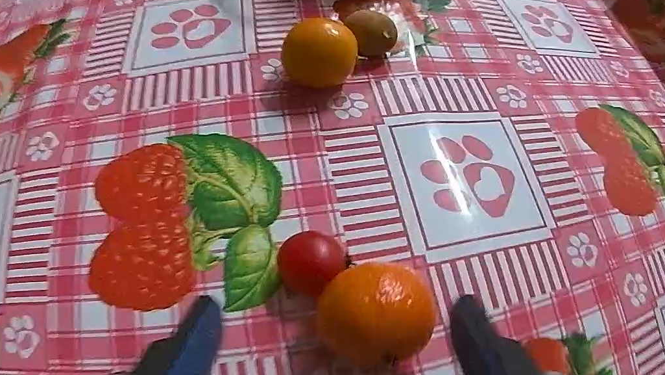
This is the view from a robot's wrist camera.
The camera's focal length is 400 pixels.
(1) To pick up the orange located at (375, 314), how wide is it across? Give it in centimeters. Round it. Don't use digits.
Solution: four centimetres
(2) How far off is the shiny red cherry tomato located at (310, 259) from the kiwi located at (375, 30)? Give it in centimeters. Round it. Don't use digits.
Solution: twelve centimetres
(3) Next: the shiny red cherry tomato located at (310, 259) or the kiwi located at (375, 30), which is closer to the camera?
Solution: the shiny red cherry tomato
